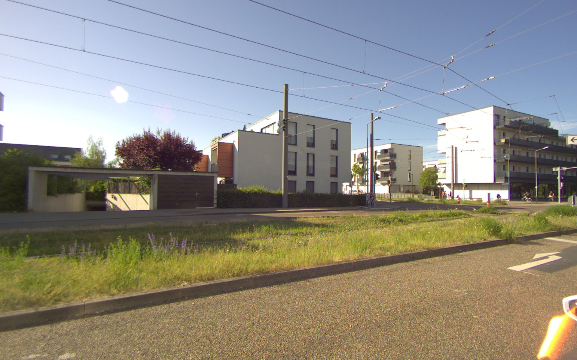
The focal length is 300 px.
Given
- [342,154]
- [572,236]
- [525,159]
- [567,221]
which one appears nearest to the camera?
[572,236]

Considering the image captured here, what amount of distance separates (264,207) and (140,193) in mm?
11702

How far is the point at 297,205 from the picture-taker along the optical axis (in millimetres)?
24433

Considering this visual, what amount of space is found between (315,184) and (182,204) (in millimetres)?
14749

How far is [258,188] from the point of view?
78.1 ft

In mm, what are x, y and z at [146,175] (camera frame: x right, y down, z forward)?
(-11203, -528, 22983)

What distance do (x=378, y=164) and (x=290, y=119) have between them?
5215 centimetres

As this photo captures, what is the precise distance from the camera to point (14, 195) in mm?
17196

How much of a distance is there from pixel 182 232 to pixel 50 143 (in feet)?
229

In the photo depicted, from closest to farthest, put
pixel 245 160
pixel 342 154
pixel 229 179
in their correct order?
pixel 245 160 < pixel 229 179 < pixel 342 154

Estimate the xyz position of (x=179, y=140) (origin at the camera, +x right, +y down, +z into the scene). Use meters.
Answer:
(-10.60, -3.81, 28.15)

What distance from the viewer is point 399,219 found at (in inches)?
530

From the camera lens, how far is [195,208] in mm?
19462

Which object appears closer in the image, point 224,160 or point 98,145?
point 224,160

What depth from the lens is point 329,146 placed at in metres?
32.7

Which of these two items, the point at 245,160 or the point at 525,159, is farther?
the point at 525,159

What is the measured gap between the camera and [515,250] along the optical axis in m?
6.95

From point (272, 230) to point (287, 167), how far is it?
20.1m

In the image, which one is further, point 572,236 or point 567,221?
point 567,221

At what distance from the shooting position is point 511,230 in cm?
920

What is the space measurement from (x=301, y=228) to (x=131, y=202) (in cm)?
2185

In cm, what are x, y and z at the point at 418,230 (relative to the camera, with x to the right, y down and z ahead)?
(403, 148, 931)

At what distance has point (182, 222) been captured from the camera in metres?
12.0
